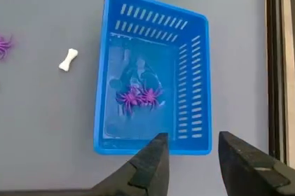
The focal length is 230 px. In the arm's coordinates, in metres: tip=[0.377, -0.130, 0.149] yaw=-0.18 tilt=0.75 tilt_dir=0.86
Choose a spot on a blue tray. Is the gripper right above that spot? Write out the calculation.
Blue tray: at (192, 73)
Spot straight below the gripper: (119, 159)
Offset right in the image ≈ 0.069 m
Offset up in the image ≈ 0.096 m
Image right, in the arm's axes = (cos(yaw), sin(yaw)) = (cos(-0.18), sin(-0.18)) = (0.984, -0.179)
Image up, in the arm's axes = (-sin(yaw), cos(yaw)) = (0.179, 0.984)
Move = offset right × image right + offset up × image up = 0.069 × (0.984, -0.179) + 0.096 × (0.179, 0.984) = (0.085, 0.082) m
New position = tip + move = (0.377, -0.130) + (0.085, 0.082) = (0.462, -0.048) m
Distance to move = √(0.085² + 0.082²) = 0.118 m
Lined up (within 0.02 m)? 0.118 ≥ 0.02, so no
